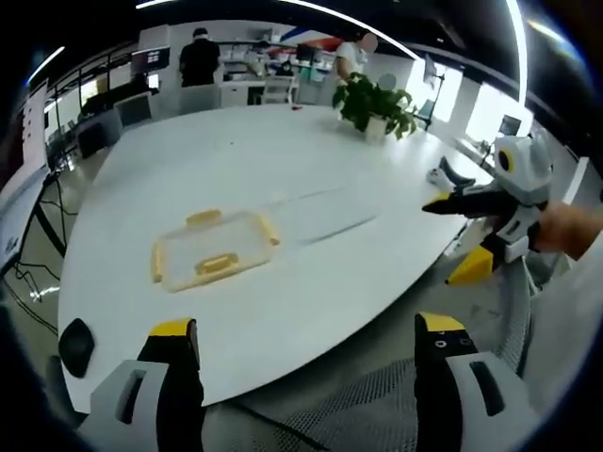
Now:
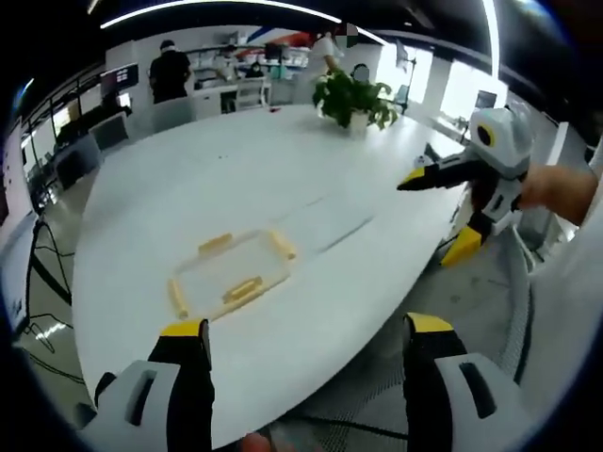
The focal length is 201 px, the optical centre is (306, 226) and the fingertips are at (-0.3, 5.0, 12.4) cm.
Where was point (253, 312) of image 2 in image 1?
[226, 289]
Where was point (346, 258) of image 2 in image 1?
[334, 253]
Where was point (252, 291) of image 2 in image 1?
[227, 268]
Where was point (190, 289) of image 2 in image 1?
[171, 256]
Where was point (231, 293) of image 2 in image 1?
[203, 264]
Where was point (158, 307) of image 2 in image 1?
[140, 270]
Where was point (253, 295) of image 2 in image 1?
[228, 272]
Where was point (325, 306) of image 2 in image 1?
[300, 297]
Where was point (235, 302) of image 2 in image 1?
[207, 275]
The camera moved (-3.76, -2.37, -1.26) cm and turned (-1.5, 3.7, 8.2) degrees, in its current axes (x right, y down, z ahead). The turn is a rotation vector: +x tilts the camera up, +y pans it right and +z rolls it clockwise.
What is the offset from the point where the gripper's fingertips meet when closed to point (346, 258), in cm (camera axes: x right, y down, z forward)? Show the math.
Match in image 1: (334, 253)
Lens distortion: small
With the camera's turn undone = (334, 253) rotated by (1.5, -3.7, -8.2) degrees = (324, 244)
Shift in x = 324 − 346 = -22 px
Pixels from centre = 324 − 306 = 18 px
Depth = (focal length × move right − pixels from centre × move ahead) / shift = (201 × (-3.76) − 18 × (-1.26)) / (-22) = (-755.76 − (-22.68)) / (-22) = -733.08 / (-22) = 33.3 cm
Right of the camera ≈ 6.7 cm
Down from the camera ≈ 5.5 cm
Offset = (right, down, depth) − fingertips = (6.7, 5.5, 33.3) − (-0.3, 5.0, 12.4) = (7.0, 0.5, 20.9) cm
Between the fingers? no
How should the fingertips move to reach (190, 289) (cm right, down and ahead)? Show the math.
Match in image 1: (171, 256)
Lens distortion: too large to triangulate
Estimated depth ≈ 25.1 cm
Right of the camera ≈ -17.4 cm
Down from the camera ≈ 9.4 cm
Offset = (right, down, depth) − fingertips = (-17.4, 9.4, 25.1) − (-0.3, 5.0, 12.4) = (-17.1, 4.4, 12.7) cm
Between the fingers? no
